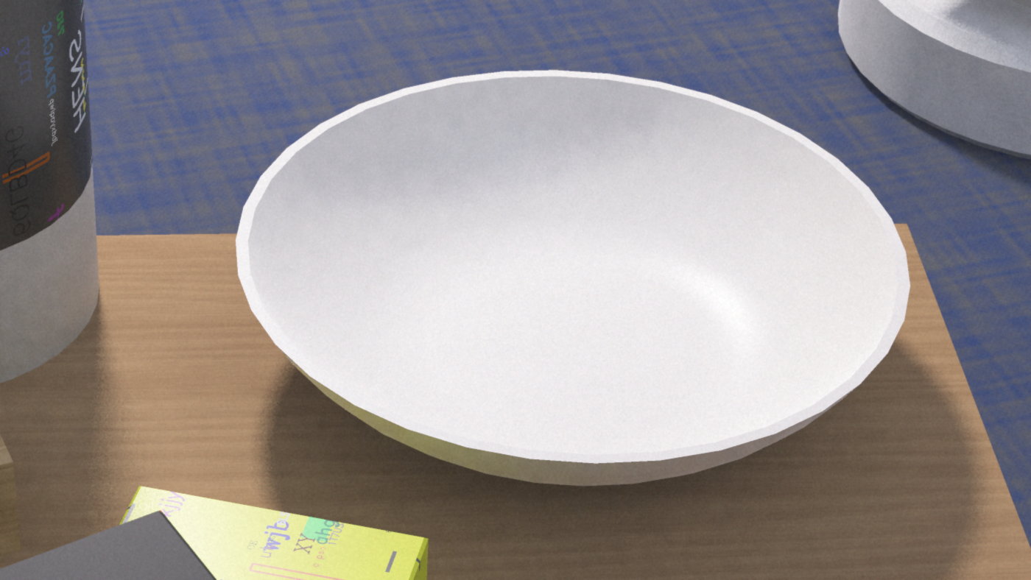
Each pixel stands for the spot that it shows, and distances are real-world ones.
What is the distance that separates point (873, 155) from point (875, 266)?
107 millimetres

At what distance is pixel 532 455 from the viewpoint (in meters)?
0.577

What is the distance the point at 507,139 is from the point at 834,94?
124 millimetres

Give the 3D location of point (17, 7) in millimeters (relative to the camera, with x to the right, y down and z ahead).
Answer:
(-115, -65, 594)

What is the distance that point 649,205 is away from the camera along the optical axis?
70.3 cm

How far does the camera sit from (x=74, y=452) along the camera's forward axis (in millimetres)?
628

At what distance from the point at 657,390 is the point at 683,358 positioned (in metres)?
0.016

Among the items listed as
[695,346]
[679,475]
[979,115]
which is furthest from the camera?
[979,115]

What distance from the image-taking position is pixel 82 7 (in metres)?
0.629

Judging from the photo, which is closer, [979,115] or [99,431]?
[99,431]

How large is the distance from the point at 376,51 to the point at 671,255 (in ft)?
0.460

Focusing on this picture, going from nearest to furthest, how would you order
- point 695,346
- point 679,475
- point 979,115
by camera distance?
point 679,475
point 695,346
point 979,115

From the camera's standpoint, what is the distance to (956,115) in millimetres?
756

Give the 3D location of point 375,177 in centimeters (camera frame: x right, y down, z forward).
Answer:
(-3.8, -3.0, 69.0)

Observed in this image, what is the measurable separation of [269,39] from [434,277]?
138 mm

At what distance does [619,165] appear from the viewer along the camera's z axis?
27.86 inches

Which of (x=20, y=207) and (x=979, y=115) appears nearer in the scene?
(x=20, y=207)

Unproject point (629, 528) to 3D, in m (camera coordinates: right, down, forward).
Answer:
(0.027, 0.057, 0.615)

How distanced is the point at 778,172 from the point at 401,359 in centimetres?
11.6

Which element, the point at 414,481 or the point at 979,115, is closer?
the point at 414,481

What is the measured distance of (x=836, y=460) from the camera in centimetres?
64.0

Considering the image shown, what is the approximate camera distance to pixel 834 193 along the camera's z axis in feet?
2.221

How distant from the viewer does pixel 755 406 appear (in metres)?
0.642
